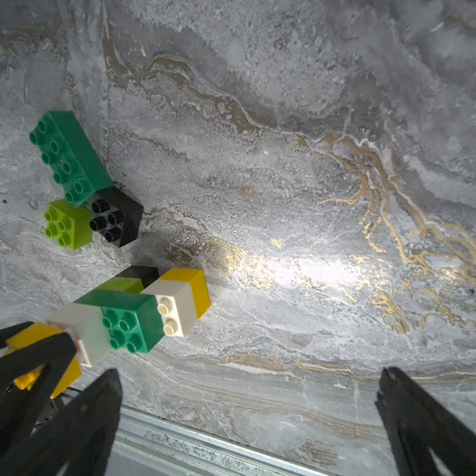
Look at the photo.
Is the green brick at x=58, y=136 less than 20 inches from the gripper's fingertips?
yes
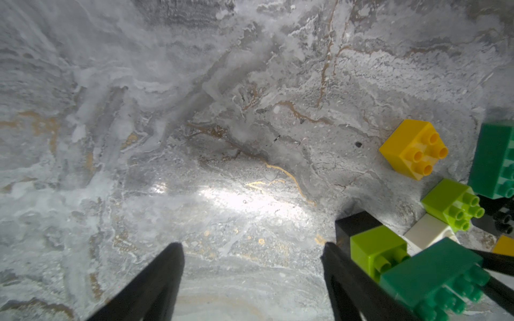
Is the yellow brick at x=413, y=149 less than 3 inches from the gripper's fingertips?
no
